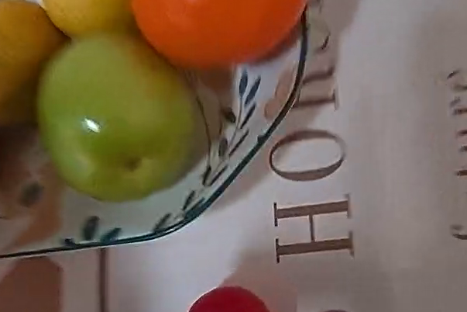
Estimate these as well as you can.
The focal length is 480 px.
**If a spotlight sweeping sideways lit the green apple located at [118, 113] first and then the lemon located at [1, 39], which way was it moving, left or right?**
Left.

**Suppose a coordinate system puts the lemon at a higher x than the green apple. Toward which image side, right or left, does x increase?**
Left.

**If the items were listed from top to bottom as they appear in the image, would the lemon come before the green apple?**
Yes.

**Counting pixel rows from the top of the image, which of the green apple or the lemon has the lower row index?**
The lemon.

